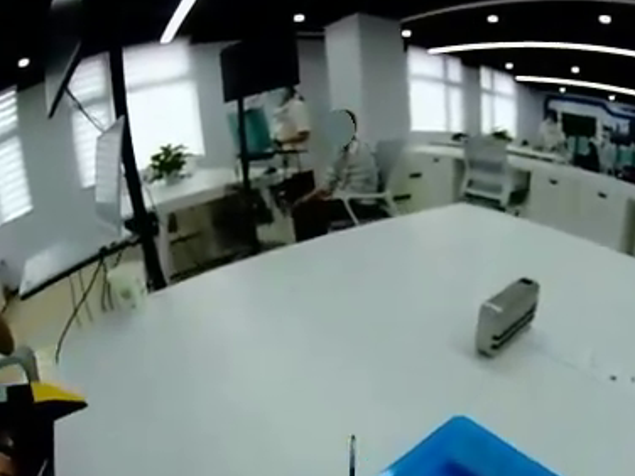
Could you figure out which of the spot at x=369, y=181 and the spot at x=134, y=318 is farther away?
the spot at x=369, y=181
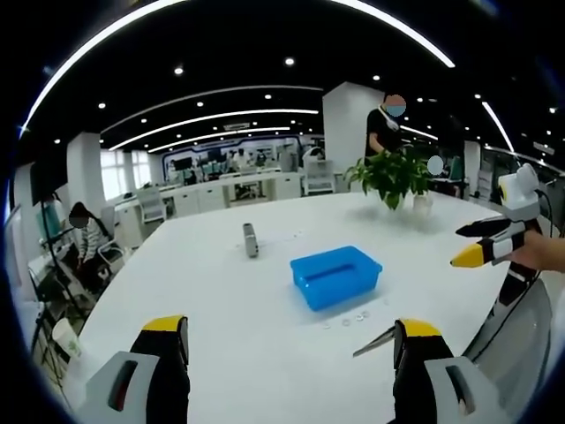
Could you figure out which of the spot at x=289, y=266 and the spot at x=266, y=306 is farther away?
the spot at x=289, y=266
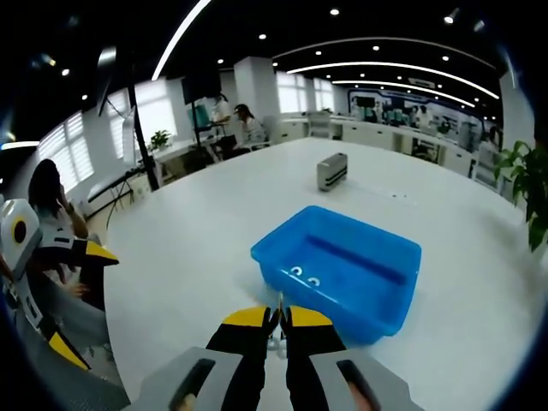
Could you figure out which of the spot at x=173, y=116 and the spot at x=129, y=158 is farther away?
the spot at x=173, y=116
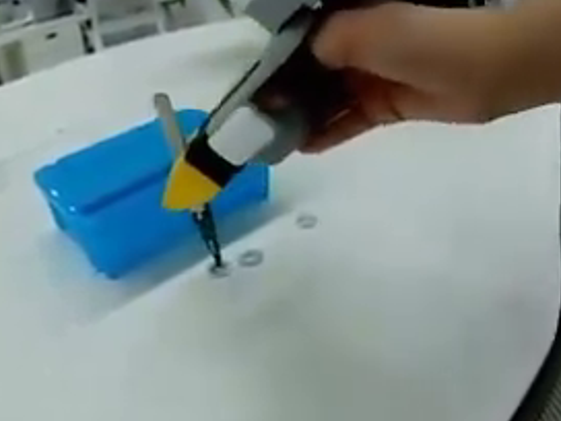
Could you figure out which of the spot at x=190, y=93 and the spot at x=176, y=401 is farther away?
the spot at x=190, y=93
